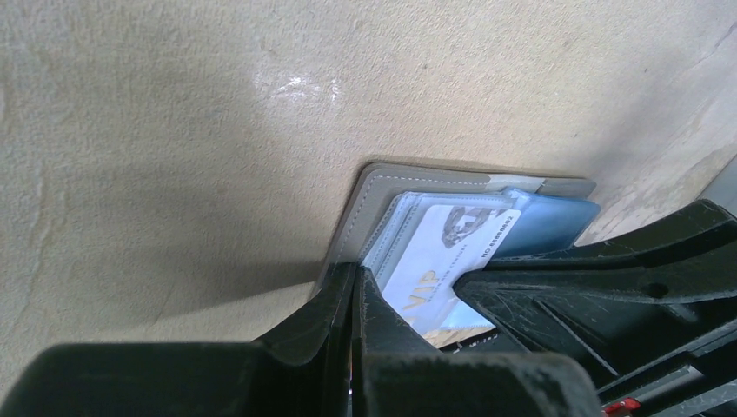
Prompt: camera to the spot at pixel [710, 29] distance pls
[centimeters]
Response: 17.7 cm

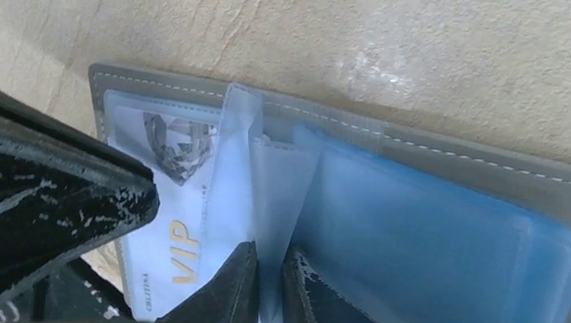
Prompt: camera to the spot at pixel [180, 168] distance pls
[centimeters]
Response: 15.3 cm

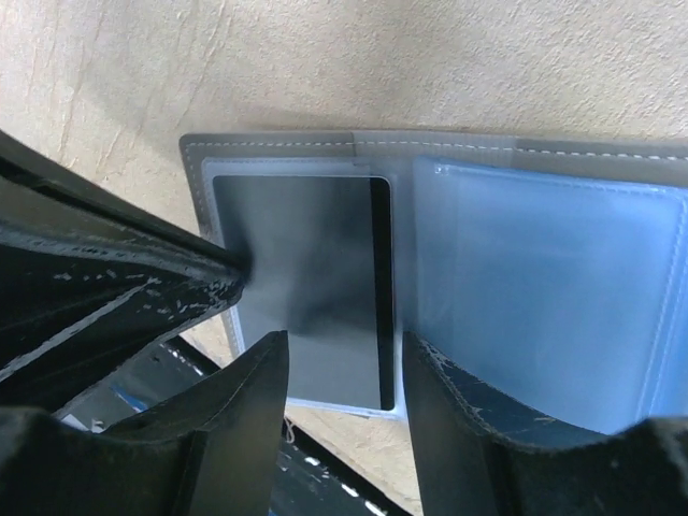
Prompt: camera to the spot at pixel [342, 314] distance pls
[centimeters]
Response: 15.2 cm

